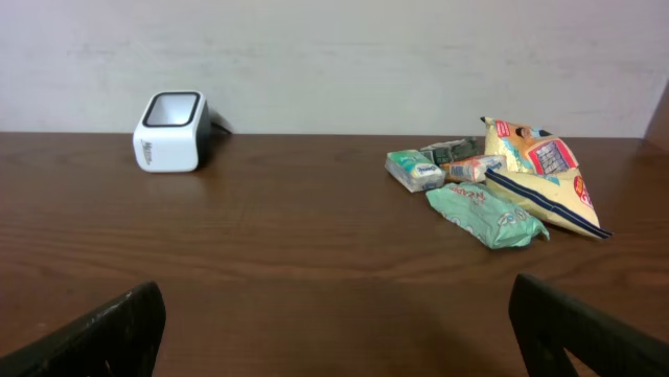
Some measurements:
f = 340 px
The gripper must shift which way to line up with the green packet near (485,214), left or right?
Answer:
right
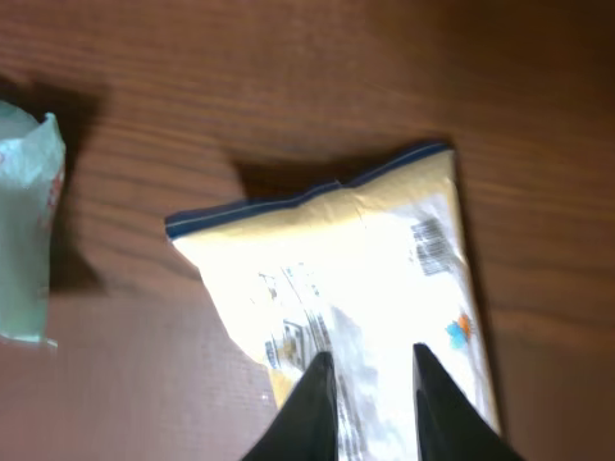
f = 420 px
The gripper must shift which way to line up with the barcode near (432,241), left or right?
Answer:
right
